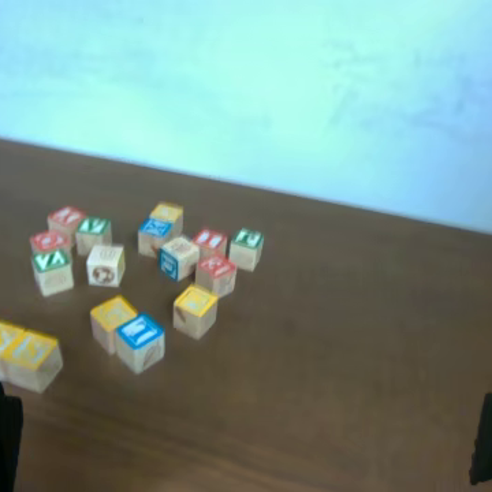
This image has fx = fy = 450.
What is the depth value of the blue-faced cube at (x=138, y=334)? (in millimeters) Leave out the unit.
366
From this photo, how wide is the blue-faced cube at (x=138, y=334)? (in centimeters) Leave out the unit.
4.2
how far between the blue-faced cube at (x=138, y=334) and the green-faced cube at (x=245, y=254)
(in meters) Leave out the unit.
0.162
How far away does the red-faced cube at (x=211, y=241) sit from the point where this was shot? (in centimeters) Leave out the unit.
48.0
